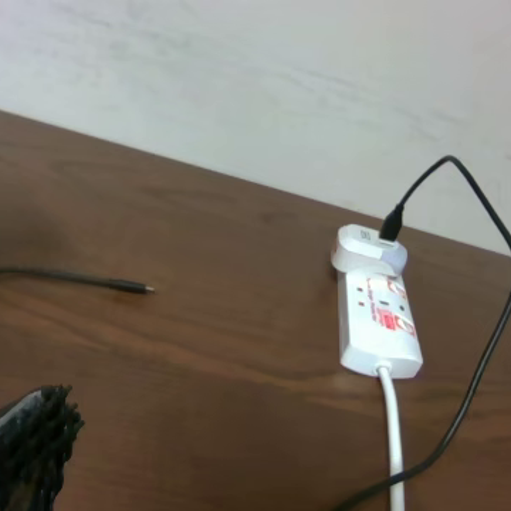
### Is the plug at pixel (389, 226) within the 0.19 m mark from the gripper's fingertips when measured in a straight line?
No

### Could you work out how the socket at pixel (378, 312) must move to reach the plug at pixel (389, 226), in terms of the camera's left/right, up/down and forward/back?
Right 0.02 m, up 0.08 m and forward 0.07 m

